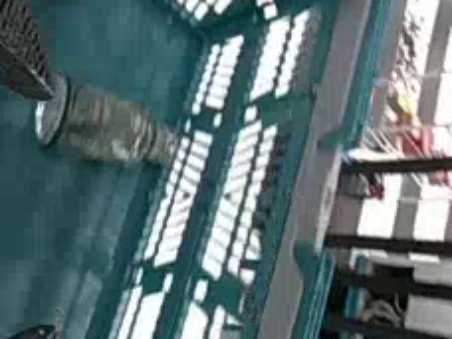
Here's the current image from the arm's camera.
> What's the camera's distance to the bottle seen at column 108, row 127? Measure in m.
0.402 meters
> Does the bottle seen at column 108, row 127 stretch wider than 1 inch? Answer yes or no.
yes
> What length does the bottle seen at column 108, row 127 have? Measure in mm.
146 millimeters
